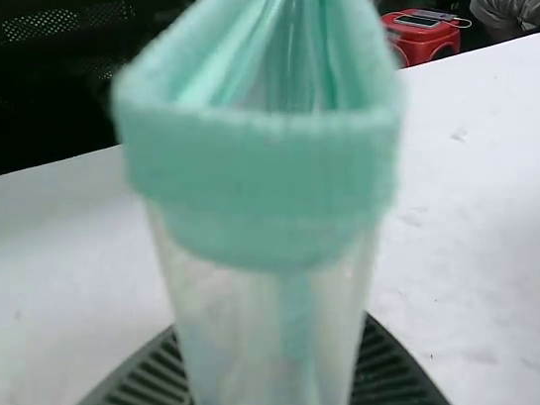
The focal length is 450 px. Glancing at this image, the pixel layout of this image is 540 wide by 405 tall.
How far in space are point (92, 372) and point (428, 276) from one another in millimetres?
213

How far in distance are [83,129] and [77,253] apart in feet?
0.79

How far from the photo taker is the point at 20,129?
1.700ft

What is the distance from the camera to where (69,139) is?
53.3 centimetres

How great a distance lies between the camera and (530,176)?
346 mm

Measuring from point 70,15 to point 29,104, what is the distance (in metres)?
0.12

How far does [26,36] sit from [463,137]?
41.7 centimetres

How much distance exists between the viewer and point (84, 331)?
0.28 metres

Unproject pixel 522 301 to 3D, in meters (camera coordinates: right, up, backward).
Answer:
(0.148, -0.058, -0.264)

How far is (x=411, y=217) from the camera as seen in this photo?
1.069ft

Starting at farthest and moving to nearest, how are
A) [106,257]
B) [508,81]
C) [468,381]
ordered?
[508,81] > [106,257] > [468,381]

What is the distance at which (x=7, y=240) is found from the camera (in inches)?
14.11

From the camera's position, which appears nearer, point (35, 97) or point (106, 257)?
point (106, 257)

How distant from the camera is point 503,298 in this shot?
0.27 m

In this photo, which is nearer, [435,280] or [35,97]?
[435,280]

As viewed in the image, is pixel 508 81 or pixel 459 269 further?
pixel 508 81

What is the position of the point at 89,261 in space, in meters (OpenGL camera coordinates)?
(-0.133, -0.044, -0.328)

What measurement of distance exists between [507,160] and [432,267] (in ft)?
0.44

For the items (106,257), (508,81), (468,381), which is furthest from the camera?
(508,81)

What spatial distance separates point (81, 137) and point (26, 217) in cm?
18.1

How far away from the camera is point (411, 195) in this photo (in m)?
0.34

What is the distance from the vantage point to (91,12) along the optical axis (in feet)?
1.43

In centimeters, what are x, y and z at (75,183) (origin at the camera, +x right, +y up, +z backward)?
(-17.6, 1.7, -40.5)
